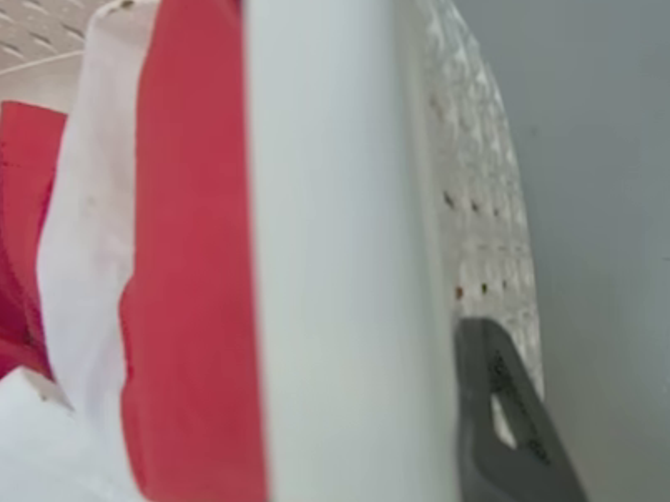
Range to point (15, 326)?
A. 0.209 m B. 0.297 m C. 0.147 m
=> A
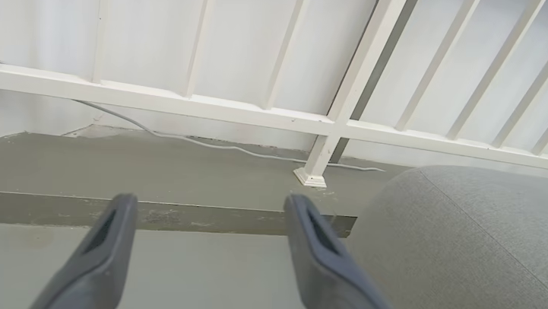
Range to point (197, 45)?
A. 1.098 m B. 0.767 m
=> B
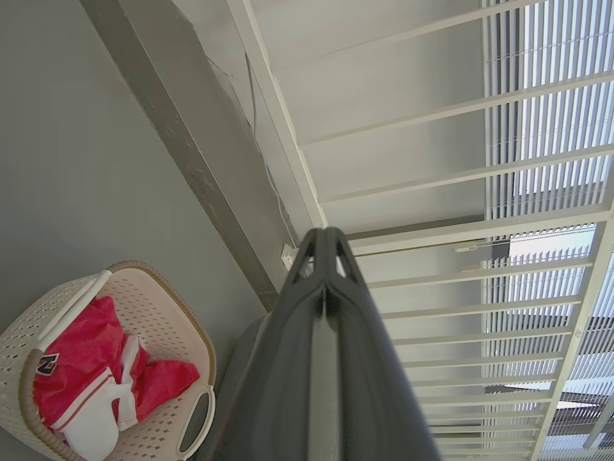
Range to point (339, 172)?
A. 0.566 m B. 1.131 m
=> B
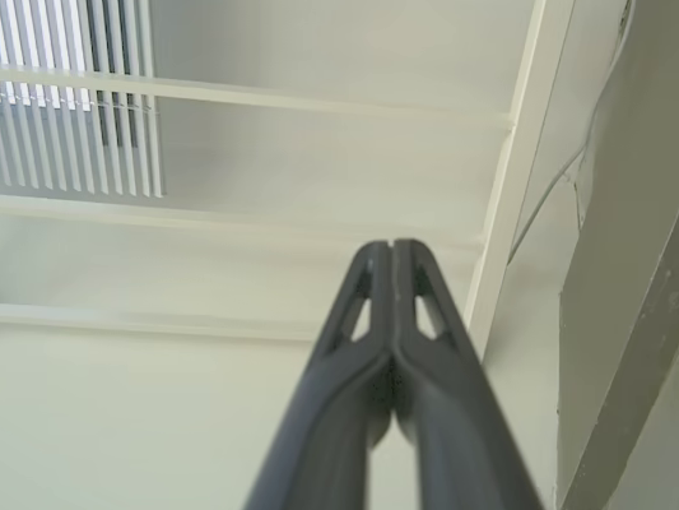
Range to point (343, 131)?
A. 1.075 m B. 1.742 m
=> A
